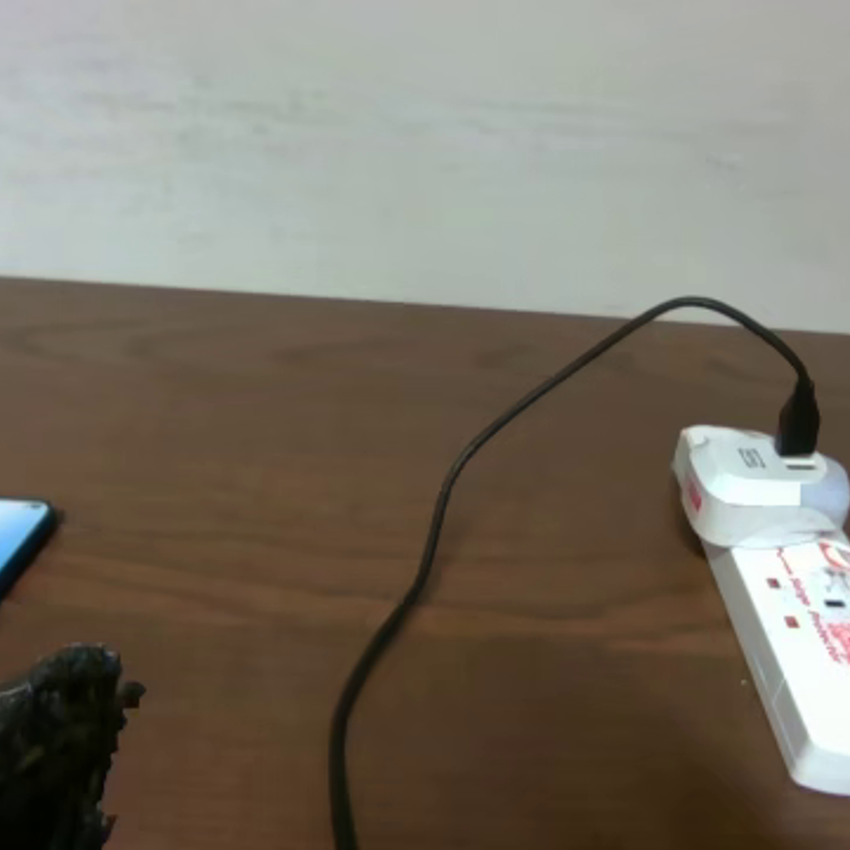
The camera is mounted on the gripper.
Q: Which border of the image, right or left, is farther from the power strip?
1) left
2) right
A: 1
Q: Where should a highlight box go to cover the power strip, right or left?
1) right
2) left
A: 1
